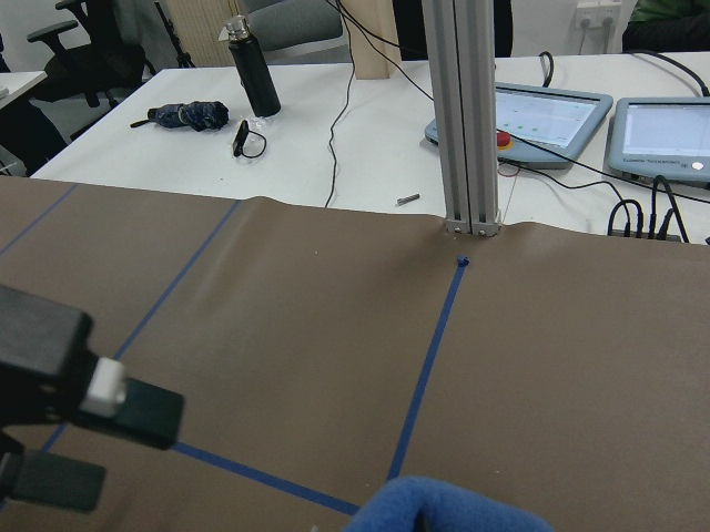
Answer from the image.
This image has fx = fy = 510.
### The spot at (x=271, y=88) is how far from the camera in mm?
1245 millimeters

### Can you see whether the spot at (x=563, y=111) or the spot at (x=651, y=439) is farther from the camera?
The spot at (x=563, y=111)

### 1000 millimeters — is the spot at (x=668, y=307) closer than that to the camera? Yes or no?
Yes

### I need to know: is the spot at (x=311, y=492) over 800 millimeters from the camera? Yes or no?
No

### What is the true 3D distance from the spot at (x=668, y=307) to the spot at (x=271, y=88) in mm?
1002 millimeters

### i need the depth for the spot at (x=404, y=61)
(in mm)
1336 millimeters

### depth from camera for the spot at (x=477, y=121)
(in mm)
558 millimeters

